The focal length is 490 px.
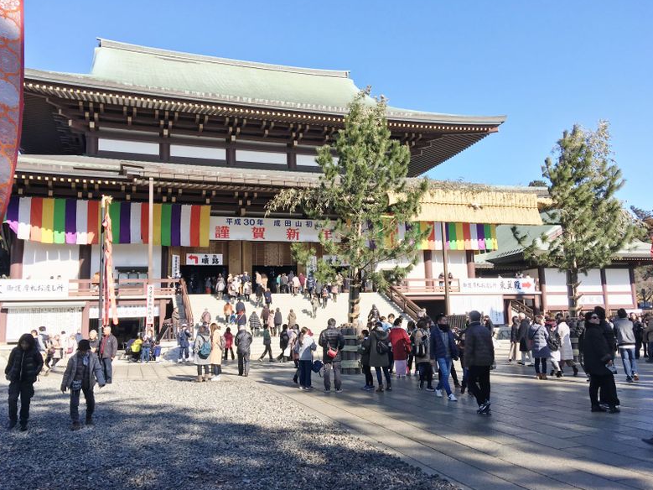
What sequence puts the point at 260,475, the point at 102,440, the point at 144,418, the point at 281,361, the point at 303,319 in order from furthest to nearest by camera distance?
the point at 303,319 → the point at 281,361 → the point at 144,418 → the point at 102,440 → the point at 260,475

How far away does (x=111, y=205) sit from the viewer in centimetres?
2125

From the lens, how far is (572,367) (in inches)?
486

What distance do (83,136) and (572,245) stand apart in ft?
71.4

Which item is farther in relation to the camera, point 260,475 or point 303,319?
point 303,319

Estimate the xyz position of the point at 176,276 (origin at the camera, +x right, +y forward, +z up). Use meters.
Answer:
(-6.92, 22.33, -1.45)

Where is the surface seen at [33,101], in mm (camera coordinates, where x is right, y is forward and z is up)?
(-12430, 20502, 6111)

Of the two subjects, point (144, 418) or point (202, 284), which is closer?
point (144, 418)

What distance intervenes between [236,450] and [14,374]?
4015 mm

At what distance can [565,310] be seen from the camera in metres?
26.8

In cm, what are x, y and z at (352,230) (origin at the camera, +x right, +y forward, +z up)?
(76, 1424, 43)

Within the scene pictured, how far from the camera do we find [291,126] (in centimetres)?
2383

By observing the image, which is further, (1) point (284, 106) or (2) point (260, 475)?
(1) point (284, 106)

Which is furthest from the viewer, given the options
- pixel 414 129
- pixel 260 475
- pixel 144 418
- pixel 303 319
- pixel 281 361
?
pixel 414 129

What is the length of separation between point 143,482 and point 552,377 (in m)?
10.1

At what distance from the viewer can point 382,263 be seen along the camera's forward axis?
25.7m

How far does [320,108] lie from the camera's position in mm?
22949

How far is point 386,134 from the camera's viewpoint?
14.5 meters

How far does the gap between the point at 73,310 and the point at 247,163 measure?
10.3 metres

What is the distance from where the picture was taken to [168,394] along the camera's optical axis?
10.3 meters

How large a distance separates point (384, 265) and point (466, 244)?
182 inches

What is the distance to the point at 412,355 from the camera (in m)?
12.7

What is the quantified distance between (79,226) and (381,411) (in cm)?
1718
